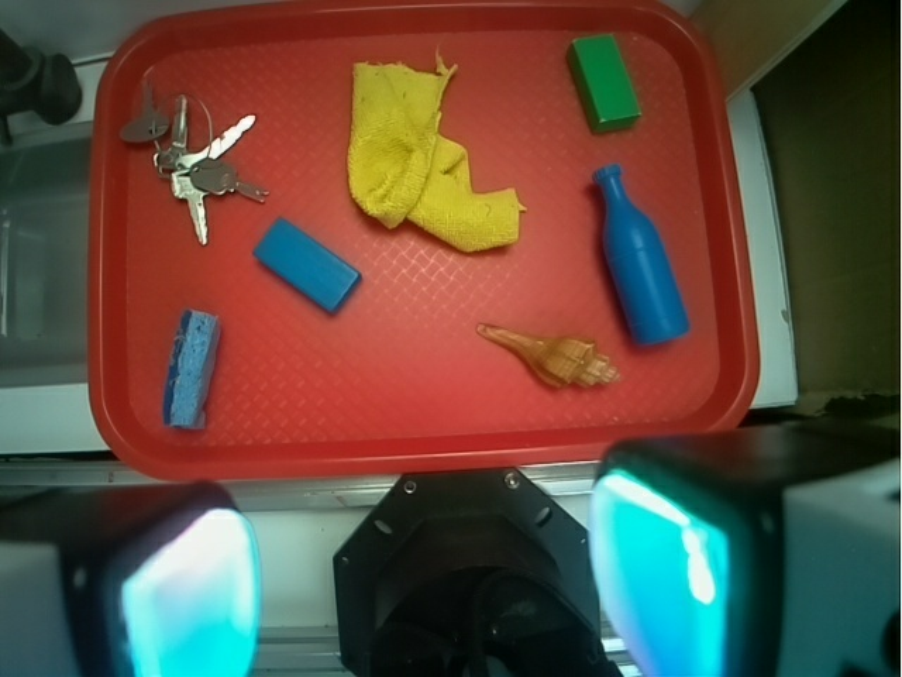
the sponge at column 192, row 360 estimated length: 6.7 cm.
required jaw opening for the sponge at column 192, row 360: 2.3 cm.
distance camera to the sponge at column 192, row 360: 26.3 cm.
